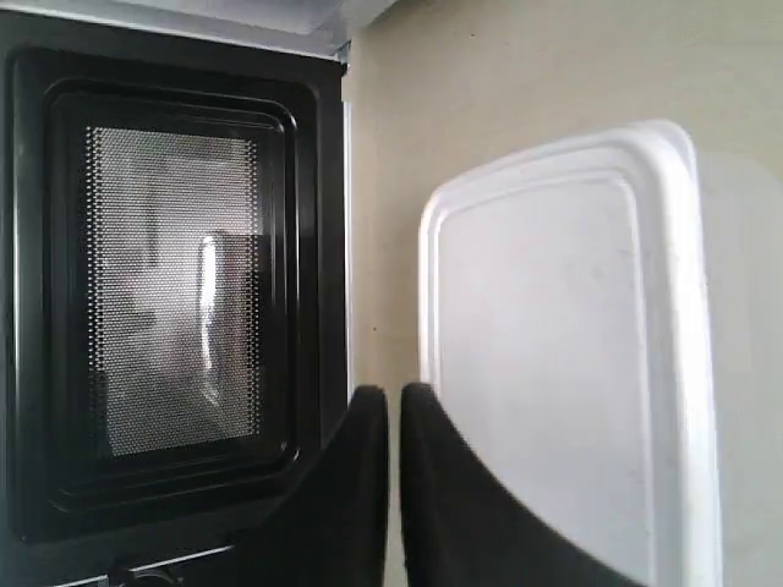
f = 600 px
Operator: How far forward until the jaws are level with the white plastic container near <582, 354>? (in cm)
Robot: 7
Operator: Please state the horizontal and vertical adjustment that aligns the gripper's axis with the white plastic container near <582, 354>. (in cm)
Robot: 6 right, 2 down
